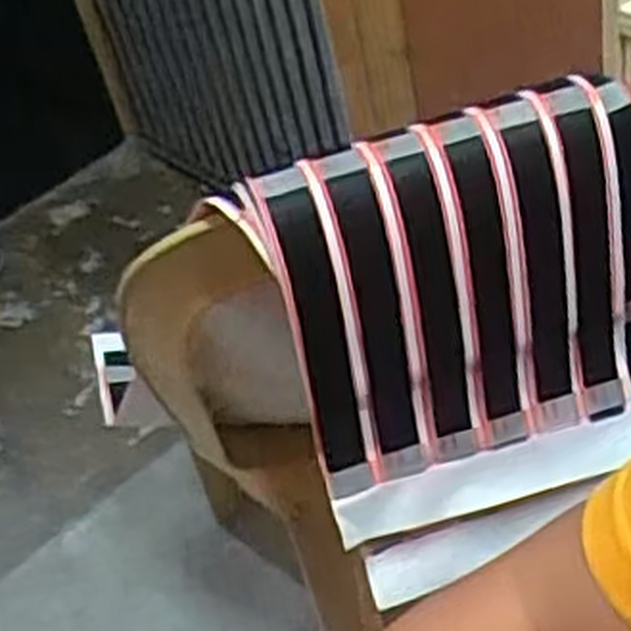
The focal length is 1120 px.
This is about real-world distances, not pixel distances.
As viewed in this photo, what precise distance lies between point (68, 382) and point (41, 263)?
282mm

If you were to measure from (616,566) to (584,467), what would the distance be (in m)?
0.380

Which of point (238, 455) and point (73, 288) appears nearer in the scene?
point (238, 455)

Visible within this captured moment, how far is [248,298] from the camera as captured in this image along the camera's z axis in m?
0.733

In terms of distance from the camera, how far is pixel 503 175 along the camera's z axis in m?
0.650

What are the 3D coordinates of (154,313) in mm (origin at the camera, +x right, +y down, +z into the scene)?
(-103, -1, 746)

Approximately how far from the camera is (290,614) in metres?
1.341

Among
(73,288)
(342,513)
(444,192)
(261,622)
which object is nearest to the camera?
(444,192)

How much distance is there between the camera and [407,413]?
696mm

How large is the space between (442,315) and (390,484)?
11.5 cm

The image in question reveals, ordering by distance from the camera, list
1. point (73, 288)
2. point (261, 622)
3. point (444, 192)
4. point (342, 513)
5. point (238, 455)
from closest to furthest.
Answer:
point (444, 192) → point (342, 513) → point (238, 455) → point (261, 622) → point (73, 288)

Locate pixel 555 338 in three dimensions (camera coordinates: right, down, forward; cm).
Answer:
(15.4, 1.5, 70.6)

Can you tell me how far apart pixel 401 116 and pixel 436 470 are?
3.542ft

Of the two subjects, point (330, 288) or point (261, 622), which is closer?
point (330, 288)

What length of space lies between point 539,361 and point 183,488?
0.842 metres

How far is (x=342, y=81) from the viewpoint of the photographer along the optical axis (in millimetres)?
1572

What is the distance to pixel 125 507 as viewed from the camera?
1.466 m

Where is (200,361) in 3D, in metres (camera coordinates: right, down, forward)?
(-0.080, 0.033, 0.812)

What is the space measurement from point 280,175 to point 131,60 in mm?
1902

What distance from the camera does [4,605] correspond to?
1.368 m

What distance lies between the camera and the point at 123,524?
4.748ft

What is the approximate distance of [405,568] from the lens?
754mm
